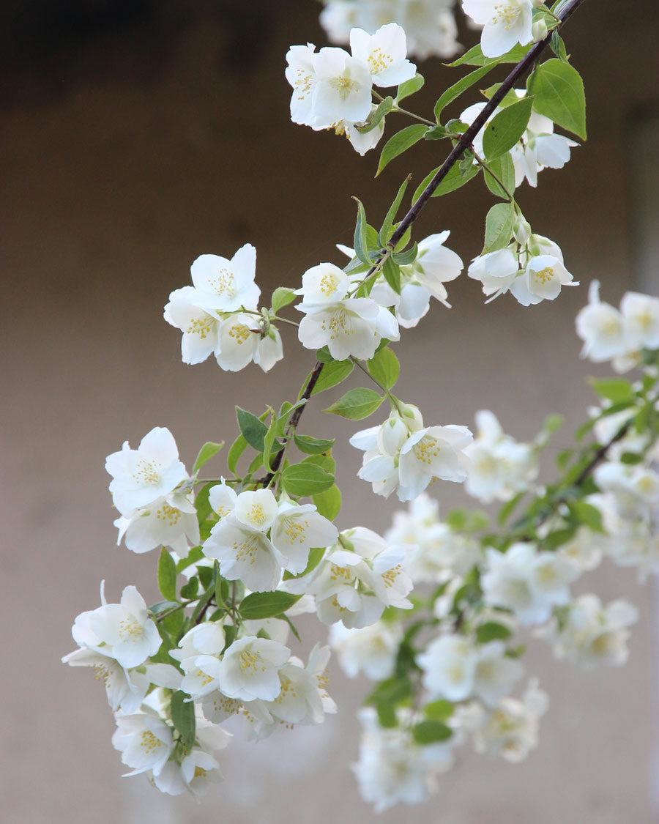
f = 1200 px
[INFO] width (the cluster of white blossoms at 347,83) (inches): 1.7
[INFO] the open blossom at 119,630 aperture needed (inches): 1.1
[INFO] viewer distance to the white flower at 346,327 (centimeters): 38.0
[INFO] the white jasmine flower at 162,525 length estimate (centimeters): 2.8
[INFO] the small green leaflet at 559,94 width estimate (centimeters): 1.8
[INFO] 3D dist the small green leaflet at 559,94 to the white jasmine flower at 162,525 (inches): 7.7
